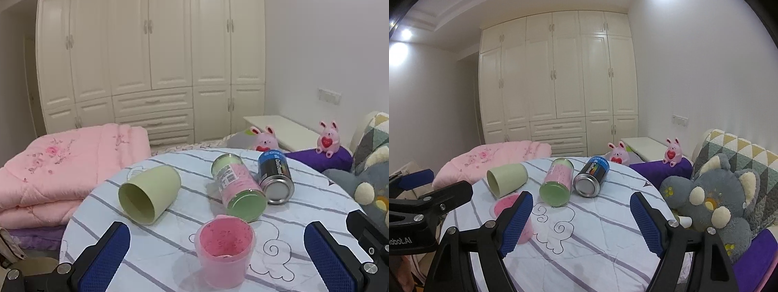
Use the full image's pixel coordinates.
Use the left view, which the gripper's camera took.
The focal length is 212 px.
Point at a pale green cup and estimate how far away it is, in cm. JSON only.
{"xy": [150, 195], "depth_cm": 30.0}
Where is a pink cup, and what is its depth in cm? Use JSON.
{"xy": [225, 250], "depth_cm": 26.0}
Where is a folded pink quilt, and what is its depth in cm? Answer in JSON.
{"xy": [58, 170], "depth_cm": 77.9}
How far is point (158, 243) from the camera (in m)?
0.287
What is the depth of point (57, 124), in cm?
166.4
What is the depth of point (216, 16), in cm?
170.1
